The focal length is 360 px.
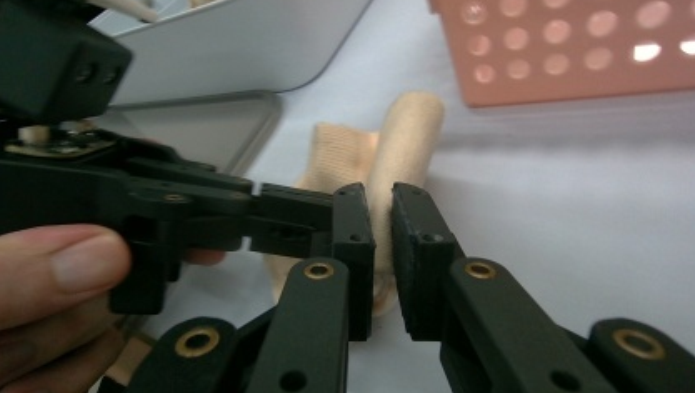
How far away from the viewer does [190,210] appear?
123mm

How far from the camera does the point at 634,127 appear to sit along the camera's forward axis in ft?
0.490

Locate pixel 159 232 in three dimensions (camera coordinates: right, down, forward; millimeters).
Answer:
(-60, 11, 115)

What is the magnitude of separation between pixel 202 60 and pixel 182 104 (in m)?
0.074

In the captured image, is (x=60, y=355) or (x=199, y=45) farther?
(x=199, y=45)

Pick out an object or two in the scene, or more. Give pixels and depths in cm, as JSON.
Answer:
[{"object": "sock", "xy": [409, 132], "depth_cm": 11.9}]

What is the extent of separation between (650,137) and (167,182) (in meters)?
0.189

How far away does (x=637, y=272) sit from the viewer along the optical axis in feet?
0.380

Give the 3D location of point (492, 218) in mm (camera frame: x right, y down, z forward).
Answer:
(59, 9, 148)

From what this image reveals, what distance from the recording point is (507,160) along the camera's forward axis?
163 millimetres

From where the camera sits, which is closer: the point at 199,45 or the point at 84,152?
the point at 84,152

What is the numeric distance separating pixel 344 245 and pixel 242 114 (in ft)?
0.779

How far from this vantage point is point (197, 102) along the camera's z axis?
32.9 centimetres

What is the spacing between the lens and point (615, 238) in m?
0.125

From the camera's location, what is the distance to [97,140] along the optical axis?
14.2 centimetres

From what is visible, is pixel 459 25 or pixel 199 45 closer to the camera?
pixel 459 25

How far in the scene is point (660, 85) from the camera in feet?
0.493
